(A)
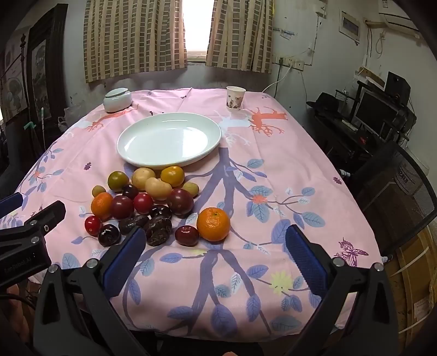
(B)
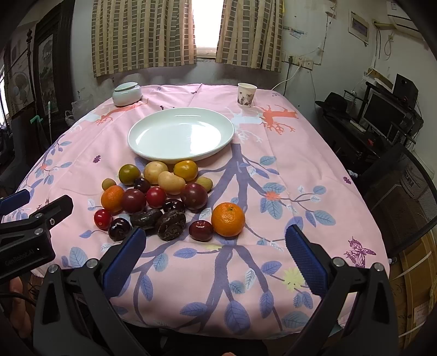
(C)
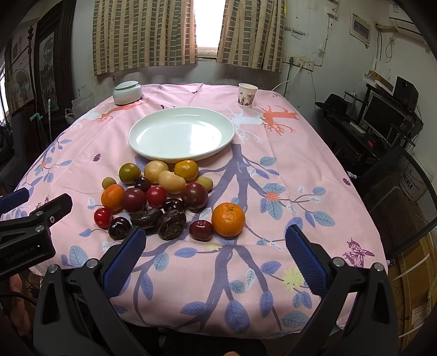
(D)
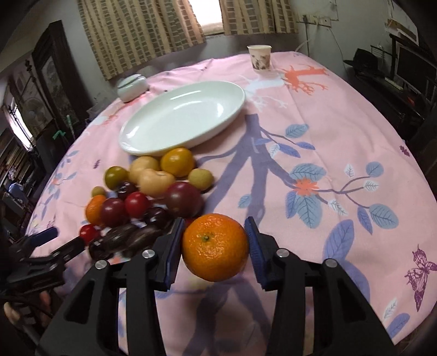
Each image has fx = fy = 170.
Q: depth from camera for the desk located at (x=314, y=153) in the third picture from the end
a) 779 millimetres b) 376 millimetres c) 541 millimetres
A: b
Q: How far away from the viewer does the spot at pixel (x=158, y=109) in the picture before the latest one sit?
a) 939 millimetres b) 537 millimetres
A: b
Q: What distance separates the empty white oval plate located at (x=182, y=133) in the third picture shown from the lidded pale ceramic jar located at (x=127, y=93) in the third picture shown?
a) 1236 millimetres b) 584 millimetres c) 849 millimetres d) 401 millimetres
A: d
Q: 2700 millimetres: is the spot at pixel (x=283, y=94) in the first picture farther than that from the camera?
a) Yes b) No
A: b
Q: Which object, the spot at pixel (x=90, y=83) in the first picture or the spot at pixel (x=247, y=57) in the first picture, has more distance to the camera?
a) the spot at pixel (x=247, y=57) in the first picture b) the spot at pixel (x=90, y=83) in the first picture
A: b
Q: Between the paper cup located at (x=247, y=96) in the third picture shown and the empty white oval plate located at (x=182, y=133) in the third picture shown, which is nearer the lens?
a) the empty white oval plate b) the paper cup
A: a
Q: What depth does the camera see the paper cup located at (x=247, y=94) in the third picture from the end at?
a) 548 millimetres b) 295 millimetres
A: a
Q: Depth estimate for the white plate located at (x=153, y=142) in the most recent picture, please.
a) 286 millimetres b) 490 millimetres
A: a
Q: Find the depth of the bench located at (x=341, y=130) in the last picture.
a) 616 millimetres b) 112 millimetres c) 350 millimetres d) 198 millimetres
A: d
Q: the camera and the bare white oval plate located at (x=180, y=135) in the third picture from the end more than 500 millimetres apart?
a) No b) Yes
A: a
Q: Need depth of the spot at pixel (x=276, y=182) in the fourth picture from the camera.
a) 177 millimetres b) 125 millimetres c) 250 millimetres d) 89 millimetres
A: a
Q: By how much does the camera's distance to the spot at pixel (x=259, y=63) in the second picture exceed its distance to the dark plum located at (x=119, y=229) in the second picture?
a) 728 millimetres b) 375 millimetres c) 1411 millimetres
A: a
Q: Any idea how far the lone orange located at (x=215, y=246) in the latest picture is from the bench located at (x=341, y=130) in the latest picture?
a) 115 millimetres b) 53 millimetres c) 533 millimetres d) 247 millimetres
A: d
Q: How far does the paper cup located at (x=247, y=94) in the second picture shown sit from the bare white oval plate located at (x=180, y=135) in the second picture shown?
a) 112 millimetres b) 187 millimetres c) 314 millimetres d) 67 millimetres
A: c
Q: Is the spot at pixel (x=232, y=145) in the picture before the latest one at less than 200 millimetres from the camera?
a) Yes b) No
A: b
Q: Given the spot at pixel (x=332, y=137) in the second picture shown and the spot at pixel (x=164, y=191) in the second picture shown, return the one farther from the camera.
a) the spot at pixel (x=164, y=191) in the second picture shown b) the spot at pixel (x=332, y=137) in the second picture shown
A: b
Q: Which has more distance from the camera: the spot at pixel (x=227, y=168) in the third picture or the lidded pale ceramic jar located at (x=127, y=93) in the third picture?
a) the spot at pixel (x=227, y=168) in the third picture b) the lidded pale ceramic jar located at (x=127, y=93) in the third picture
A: b
